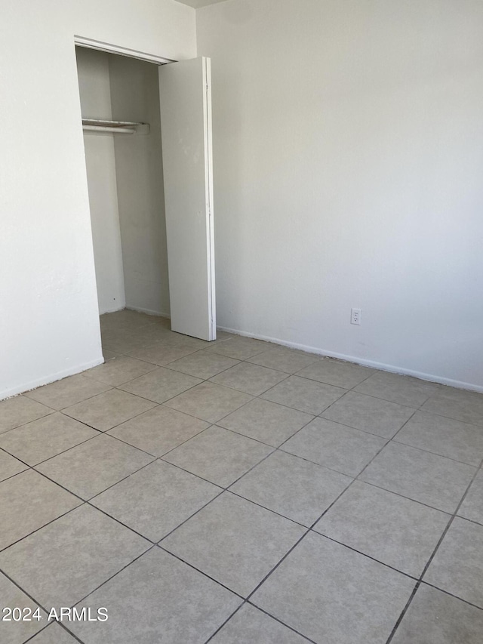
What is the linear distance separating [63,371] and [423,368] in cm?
237

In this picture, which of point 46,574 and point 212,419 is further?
point 212,419

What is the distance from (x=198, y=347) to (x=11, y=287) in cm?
143

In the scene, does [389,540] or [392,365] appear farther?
[392,365]

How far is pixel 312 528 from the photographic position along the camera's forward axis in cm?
183

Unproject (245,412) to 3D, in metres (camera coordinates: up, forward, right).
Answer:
(-0.51, 2.72, 0.02)

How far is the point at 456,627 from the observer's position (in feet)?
4.69

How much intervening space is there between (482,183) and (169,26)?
244cm

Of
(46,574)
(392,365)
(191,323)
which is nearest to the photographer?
(46,574)

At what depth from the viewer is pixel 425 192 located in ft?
9.58

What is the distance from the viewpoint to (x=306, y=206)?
3439 mm

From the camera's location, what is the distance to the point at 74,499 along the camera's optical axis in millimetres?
2002

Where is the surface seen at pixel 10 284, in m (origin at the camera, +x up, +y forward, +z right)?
(0.22, 2.85, -1.35)

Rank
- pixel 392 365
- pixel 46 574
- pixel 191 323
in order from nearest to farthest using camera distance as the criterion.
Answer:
1. pixel 46 574
2. pixel 392 365
3. pixel 191 323

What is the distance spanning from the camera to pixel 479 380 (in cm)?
296

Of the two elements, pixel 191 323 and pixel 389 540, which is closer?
pixel 389 540

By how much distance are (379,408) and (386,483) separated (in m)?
0.72

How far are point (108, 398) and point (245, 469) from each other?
44.1 inches

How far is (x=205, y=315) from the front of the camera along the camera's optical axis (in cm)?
385

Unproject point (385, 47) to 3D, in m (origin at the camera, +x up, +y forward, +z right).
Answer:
(1.64, 2.90, 0.86)

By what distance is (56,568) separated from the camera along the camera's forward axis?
5.41ft

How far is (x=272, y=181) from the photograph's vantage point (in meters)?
3.57

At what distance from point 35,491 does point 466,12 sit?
3208 millimetres
